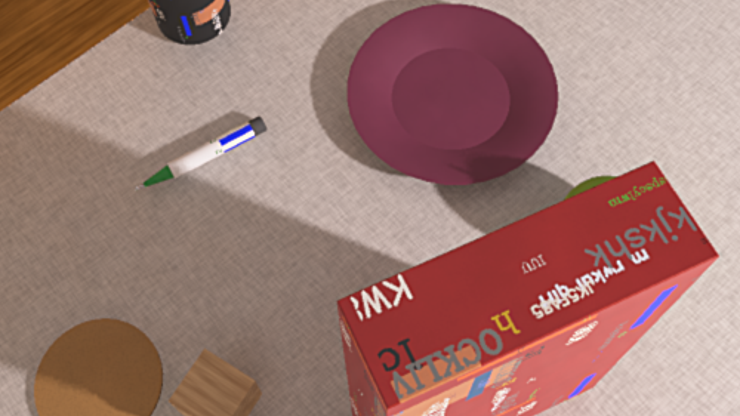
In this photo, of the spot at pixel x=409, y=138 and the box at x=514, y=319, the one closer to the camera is the box at x=514, y=319.
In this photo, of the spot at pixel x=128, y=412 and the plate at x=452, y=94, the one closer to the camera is the spot at pixel x=128, y=412.
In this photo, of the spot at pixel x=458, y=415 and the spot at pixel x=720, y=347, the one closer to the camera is the spot at pixel x=458, y=415.
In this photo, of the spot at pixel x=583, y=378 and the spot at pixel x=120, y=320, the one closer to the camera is the spot at pixel x=583, y=378.
